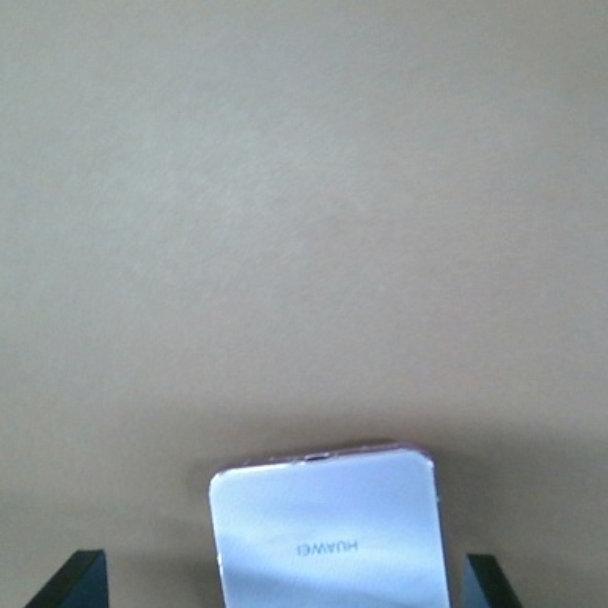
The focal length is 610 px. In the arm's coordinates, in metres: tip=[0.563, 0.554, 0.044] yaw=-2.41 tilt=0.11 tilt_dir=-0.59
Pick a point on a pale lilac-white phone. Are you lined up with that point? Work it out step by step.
Pale lilac-white phone: pixel (335, 599)
Where the gripper would land: (295, 546)
Gap right in the image ≈ 0.012 m
Gap up in the image ≈ -0.017 m
Image right, in the arm's axes = (cos(yaw), sin(yaw)) = (cos(-2.41), sin(-2.41)) = (-0.744, -0.668)
Image up, in the arm's axes = (-sin(yaw), cos(yaw)) = (0.668, -0.744)
Move = gap right × image right + gap up × image up = 0.012 × (-0.744, -0.668) + (-0.017) × (0.668, -0.744) = (-0.020, 0.005) m
Target = tip + move = (0.563, 0.554) + (-0.020, 0.005) = (0.543, 0.559) m
Length of the move = √((-0.020)² + 0.005²) = 0.021 m
Lined up (within 0.02 m)? 0.021 ≥ 0.02, so no
